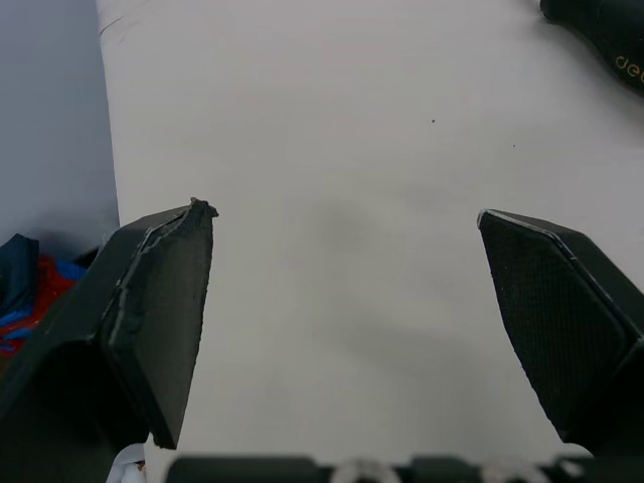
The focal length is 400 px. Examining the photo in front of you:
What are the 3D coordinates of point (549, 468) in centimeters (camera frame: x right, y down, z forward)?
(2.9, 2.9, 4.9)

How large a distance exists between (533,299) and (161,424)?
71 millimetres

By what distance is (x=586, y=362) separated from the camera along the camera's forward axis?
0.063 meters

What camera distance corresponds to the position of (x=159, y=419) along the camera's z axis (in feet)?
0.208

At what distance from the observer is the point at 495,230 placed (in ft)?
0.307

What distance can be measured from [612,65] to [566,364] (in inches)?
7.58

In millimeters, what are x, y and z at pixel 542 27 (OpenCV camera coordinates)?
(124, -119, 220)

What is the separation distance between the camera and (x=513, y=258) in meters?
0.084

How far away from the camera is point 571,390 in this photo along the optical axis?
6.6 cm

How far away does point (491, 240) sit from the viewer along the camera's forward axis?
9.6 centimetres

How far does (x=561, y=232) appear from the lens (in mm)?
72

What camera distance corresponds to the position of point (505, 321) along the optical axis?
8.9cm

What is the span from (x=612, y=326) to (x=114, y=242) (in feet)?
0.260

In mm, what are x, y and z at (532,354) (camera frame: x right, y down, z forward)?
(42, 23, 77)

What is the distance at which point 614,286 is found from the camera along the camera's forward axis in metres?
0.061
